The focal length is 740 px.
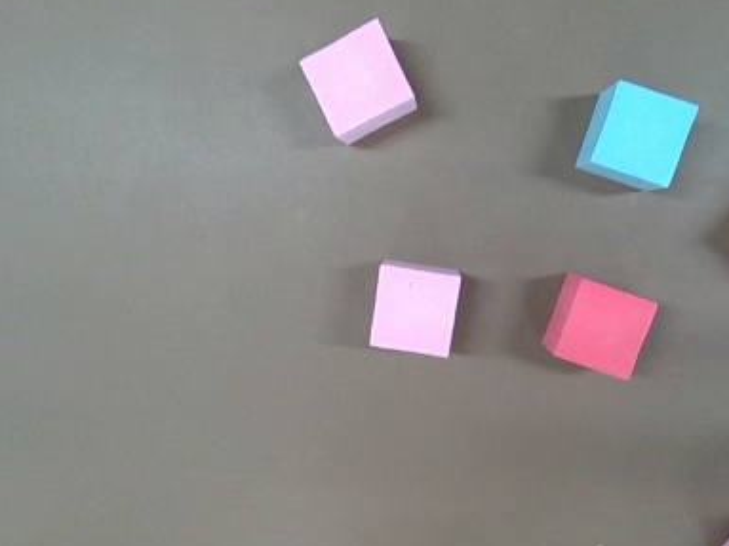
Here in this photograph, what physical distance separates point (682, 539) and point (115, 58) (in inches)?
24.29

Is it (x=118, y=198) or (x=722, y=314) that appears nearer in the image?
(x=722, y=314)

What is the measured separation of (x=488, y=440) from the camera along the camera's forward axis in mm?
608

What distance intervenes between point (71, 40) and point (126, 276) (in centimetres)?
19.1

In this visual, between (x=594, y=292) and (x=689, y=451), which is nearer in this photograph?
(x=594, y=292)

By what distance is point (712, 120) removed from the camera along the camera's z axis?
1.886 feet

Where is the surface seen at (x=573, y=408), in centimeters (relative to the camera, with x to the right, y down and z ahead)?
(17.5, 11.3, 60.0)

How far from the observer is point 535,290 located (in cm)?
59.6

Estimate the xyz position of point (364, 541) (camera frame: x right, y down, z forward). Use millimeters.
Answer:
(0, 235, 626)

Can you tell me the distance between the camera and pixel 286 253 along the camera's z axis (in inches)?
24.16

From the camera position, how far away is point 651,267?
1.924ft

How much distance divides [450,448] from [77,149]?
39.4 cm

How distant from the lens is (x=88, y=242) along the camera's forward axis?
2.067 feet

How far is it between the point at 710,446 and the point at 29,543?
605 mm

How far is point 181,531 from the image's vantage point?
0.641m

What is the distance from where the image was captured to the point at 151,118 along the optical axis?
24.29 inches

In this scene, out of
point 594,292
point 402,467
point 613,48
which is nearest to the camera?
point 594,292

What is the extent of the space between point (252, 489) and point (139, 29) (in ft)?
1.274

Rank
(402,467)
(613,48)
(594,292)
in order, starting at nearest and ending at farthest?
(594,292) < (613,48) < (402,467)

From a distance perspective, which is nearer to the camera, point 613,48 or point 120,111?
point 613,48

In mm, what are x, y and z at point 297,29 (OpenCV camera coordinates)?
(-51, -188, 601)

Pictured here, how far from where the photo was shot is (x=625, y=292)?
58.7cm

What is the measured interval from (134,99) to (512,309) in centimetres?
34.9
